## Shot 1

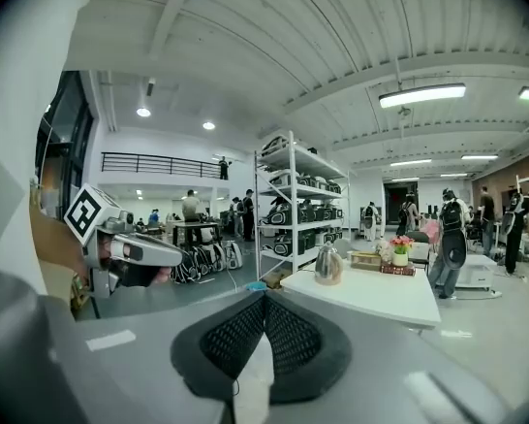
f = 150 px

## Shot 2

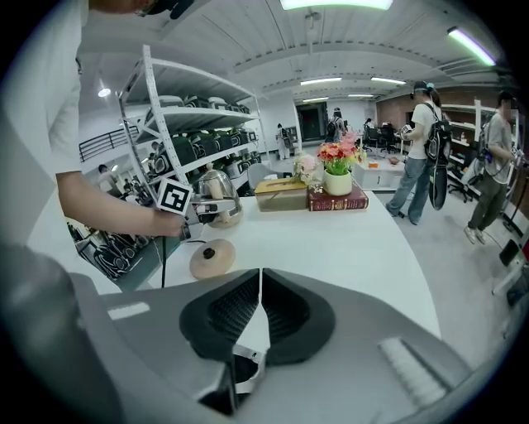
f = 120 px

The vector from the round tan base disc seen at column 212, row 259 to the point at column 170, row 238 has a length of 1.50 m.
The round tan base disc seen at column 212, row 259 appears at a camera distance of 0.35 m.
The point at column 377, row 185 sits 1.57 m from the camera.
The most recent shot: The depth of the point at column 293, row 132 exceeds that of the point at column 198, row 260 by 4.49 m.
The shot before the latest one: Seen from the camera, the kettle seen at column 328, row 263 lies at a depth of 0.75 m.
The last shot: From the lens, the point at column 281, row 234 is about 0.41 m away.
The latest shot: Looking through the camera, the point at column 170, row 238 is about 1.40 m away.
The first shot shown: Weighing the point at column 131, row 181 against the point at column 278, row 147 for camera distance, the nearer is the point at column 278, row 147.
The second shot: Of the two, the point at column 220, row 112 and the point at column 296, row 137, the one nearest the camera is the point at column 220, row 112.
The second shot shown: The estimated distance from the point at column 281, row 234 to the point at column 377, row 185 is 2.20 m.
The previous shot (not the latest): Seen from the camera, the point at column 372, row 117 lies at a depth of 2.11 m.
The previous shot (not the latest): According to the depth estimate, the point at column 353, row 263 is 0.90 m from the camera.
